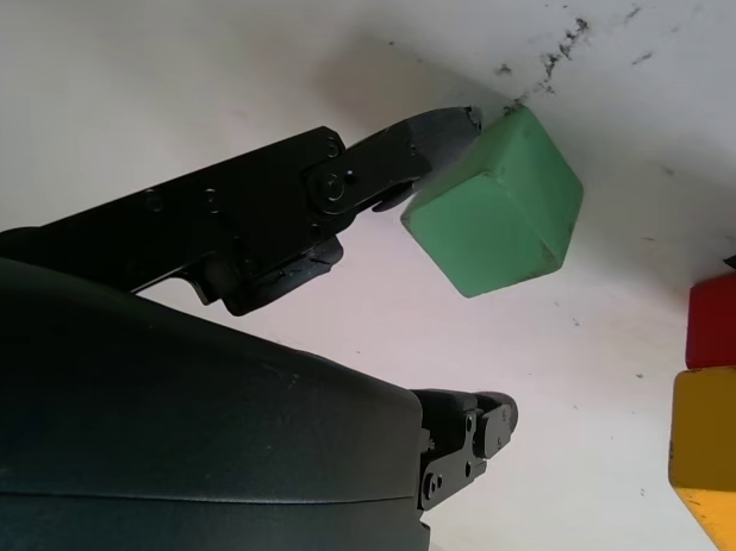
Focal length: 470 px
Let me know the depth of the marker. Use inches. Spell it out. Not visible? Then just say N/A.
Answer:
N/A
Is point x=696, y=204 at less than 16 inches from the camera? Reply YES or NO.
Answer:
YES
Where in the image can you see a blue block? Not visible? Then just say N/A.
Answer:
N/A
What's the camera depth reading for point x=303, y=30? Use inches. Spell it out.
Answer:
eight inches
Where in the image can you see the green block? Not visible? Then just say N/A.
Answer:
x=492, y=212
